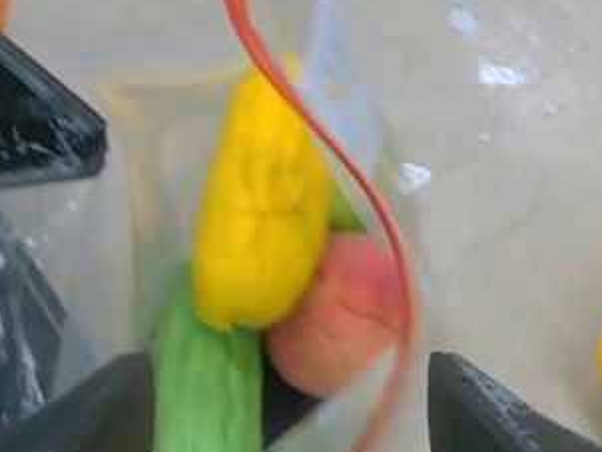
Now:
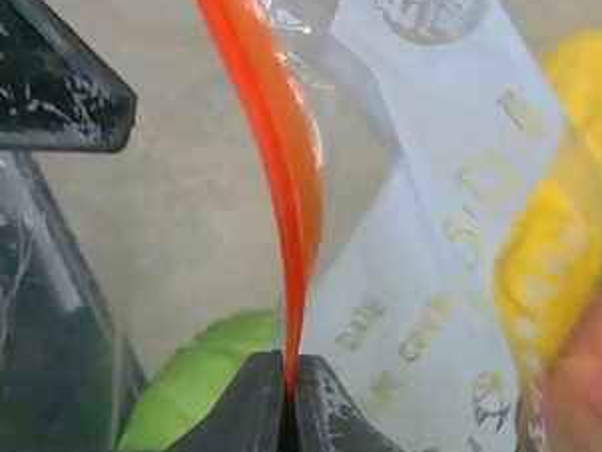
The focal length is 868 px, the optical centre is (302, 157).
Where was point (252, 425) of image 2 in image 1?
on the gripper
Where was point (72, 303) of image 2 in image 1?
out of view
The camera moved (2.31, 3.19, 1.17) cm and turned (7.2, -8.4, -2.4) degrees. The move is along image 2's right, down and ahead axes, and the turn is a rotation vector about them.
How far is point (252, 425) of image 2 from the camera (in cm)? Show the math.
Same point in image 1: it moves with the camera, so can't triangulate
Depth ≈ 10.1 cm
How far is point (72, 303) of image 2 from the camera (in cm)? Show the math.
Same point in image 1: out of view, so can't triangulate
Depth ≈ 45.6 cm
